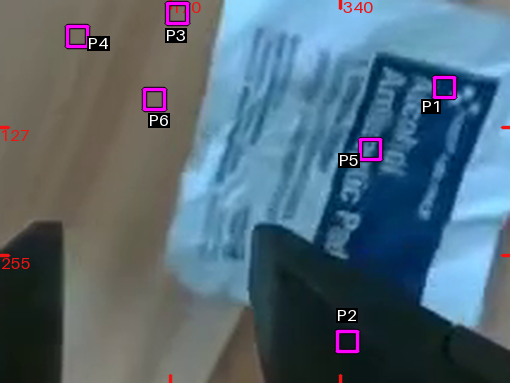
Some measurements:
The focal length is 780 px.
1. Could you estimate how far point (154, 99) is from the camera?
About 114 mm.
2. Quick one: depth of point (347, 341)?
About 79 mm.
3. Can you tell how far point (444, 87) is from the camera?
About 124 mm.
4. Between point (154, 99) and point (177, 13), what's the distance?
About 13 mm.
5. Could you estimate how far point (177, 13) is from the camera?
About 111 mm.
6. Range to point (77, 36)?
About 109 mm.
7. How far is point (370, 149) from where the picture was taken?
About 124 mm.
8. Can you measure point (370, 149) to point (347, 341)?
About 50 mm.
